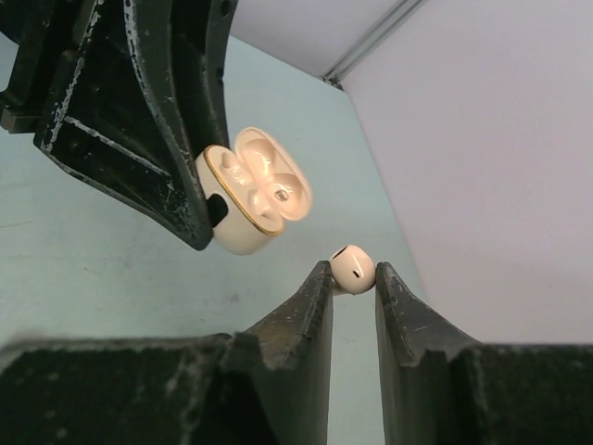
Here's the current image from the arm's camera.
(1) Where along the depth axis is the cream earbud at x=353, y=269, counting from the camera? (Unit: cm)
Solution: about 13.8 centimetres
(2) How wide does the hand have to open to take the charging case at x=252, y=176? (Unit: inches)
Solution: about 1.8 inches
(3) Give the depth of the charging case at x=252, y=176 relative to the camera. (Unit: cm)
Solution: about 19.5 centimetres
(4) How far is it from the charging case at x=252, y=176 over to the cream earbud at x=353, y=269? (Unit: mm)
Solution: about 85 millimetres
